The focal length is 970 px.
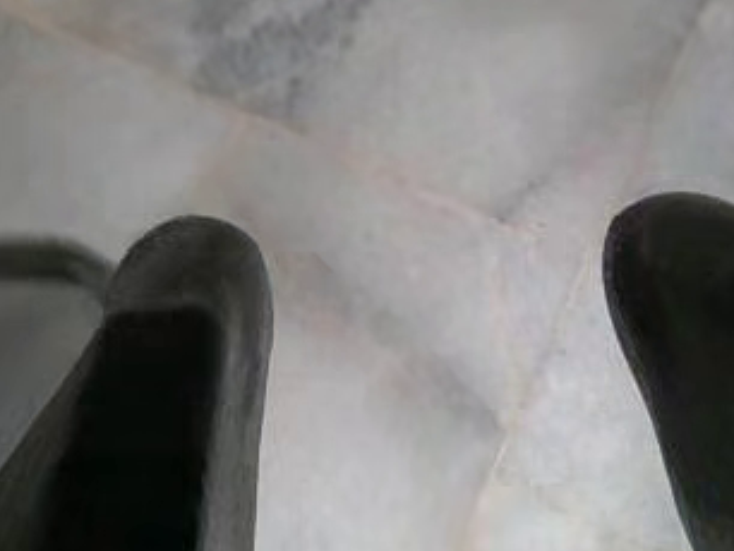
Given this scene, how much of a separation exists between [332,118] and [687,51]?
0.237 m

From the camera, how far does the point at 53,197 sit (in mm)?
608

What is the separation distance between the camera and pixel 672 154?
2.089 ft

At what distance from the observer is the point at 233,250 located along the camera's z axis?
0.294ft

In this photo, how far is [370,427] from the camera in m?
0.636

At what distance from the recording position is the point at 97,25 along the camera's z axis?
1.978 ft

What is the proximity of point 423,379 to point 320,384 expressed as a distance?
6.7cm

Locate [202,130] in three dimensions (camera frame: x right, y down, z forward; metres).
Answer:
(-0.105, -0.093, 0.612)

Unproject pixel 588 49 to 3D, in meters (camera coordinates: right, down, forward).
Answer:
(0.144, -0.148, 0.627)

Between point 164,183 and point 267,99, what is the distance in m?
0.085

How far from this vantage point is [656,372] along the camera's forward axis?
9.3 centimetres

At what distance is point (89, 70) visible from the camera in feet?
1.982

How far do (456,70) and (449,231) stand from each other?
0.342 feet

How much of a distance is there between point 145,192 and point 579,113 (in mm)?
285

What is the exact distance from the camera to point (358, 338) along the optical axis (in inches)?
24.83

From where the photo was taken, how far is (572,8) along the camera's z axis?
24.58 inches

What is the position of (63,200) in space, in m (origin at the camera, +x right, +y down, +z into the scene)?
(-0.193, -0.048, 0.608)
